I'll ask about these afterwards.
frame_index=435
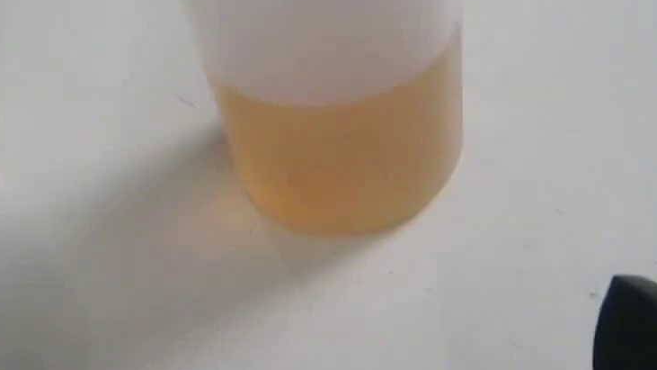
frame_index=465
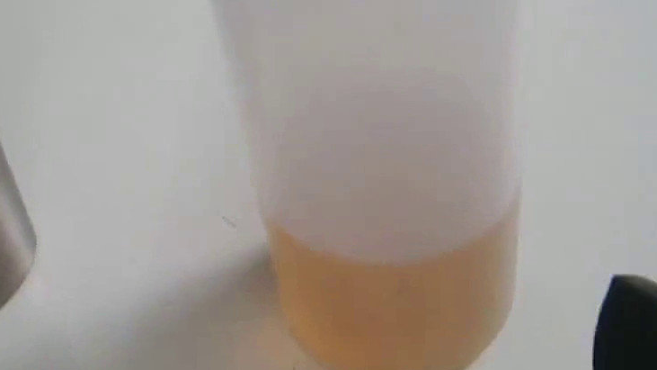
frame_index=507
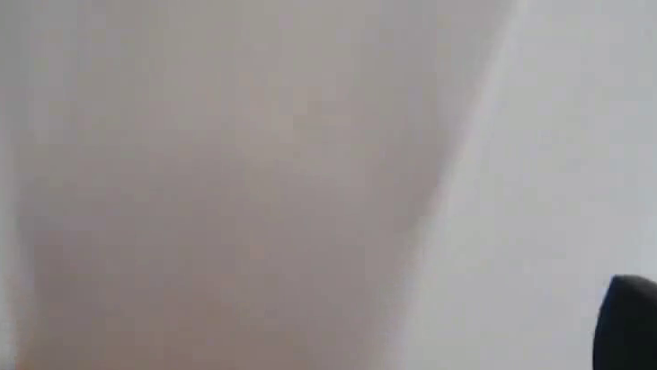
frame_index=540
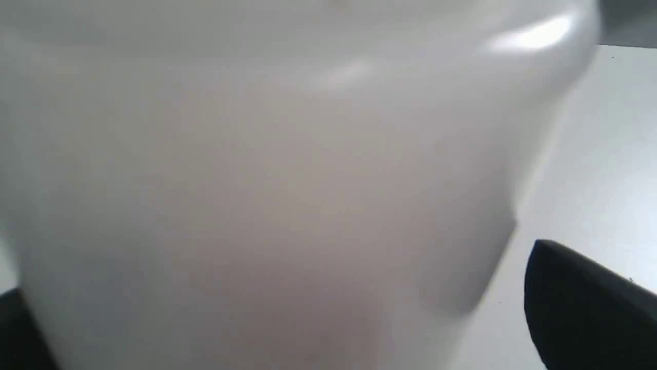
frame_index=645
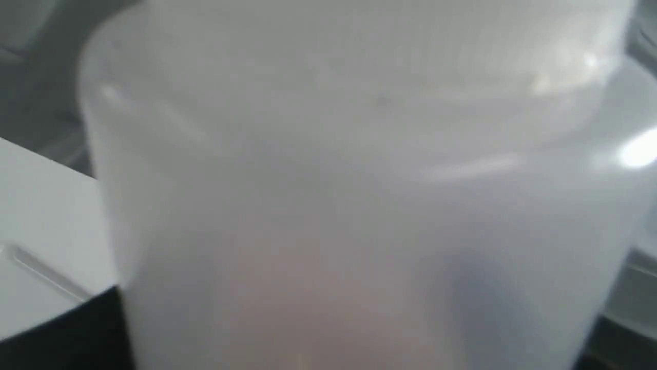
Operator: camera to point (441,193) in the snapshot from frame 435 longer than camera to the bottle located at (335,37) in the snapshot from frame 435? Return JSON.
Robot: {"estimate": true}
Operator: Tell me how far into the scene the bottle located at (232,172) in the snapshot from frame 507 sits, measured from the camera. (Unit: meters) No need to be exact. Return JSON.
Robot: {"estimate_m": 0.23}
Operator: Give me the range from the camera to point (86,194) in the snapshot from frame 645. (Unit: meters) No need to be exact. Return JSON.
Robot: {"estimate_m": 0.56}
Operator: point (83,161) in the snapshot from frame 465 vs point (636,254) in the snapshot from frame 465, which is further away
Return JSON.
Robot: {"estimate": "point (83,161) in the snapshot from frame 465"}
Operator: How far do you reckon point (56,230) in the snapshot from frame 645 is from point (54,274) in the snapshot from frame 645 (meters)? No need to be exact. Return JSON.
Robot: {"estimate_m": 0.06}
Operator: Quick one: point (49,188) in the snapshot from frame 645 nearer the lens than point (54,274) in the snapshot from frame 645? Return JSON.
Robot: {"estimate": false}
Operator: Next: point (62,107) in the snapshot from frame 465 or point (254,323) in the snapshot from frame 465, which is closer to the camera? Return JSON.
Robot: {"estimate": "point (254,323) in the snapshot from frame 465"}
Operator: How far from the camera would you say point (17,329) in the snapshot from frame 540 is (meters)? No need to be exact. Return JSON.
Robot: {"estimate_m": 0.08}
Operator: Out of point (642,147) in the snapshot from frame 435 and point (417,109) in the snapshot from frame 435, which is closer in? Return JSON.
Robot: {"estimate": "point (417,109) in the snapshot from frame 435"}
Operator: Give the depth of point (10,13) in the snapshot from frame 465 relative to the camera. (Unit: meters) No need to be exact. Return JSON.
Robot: {"estimate_m": 0.37}
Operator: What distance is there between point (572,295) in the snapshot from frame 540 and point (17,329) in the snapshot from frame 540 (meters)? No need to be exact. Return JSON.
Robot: {"estimate_m": 0.11}
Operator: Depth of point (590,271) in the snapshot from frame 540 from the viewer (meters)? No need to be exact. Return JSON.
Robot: {"estimate_m": 0.10}
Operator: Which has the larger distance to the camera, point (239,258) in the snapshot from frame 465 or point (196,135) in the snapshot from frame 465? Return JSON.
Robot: {"estimate": "point (196,135) in the snapshot from frame 465"}
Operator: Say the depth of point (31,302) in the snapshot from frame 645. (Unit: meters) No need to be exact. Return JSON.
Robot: {"estimate_m": 0.42}
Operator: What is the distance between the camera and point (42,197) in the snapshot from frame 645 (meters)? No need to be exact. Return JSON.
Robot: {"estimate_m": 0.53}
